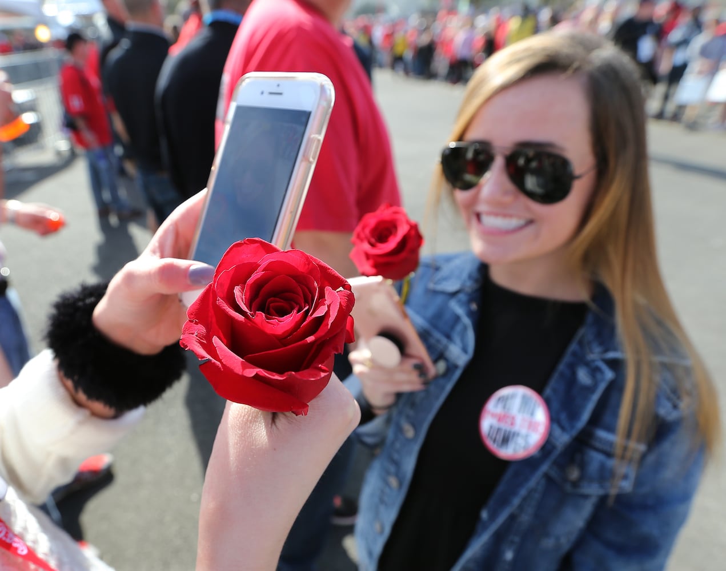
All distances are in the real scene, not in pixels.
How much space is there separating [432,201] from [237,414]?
1.14 m

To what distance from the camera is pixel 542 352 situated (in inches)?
50.7

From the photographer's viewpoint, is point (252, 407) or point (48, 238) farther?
point (48, 238)

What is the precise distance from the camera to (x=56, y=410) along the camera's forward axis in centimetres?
90

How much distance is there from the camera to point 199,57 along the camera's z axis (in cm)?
205

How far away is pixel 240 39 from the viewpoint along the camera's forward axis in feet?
4.69

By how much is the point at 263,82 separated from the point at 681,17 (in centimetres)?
1304

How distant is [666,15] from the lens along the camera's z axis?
10.5 m

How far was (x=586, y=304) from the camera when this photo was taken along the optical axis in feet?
4.35

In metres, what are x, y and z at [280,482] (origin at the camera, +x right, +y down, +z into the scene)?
(-0.09, 0.22, 0.52)

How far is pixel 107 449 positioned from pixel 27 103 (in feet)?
28.4

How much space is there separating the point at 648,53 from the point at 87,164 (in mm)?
9705

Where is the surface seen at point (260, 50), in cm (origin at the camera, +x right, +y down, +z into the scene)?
(-28, -65, 130)

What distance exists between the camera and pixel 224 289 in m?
0.46

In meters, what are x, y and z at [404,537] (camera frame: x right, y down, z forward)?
(0.12, 0.74, 1.39)

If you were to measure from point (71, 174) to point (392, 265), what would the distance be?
7.87 m

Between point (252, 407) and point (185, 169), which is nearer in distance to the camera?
point (252, 407)

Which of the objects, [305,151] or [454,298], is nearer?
[305,151]

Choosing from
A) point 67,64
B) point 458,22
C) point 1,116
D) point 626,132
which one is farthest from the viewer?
point 458,22

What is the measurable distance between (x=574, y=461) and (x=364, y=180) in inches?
38.9

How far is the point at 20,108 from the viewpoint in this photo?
6.80 meters

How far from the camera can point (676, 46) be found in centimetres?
948

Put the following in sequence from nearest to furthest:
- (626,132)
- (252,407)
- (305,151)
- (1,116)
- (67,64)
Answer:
(252,407), (305,151), (626,132), (1,116), (67,64)
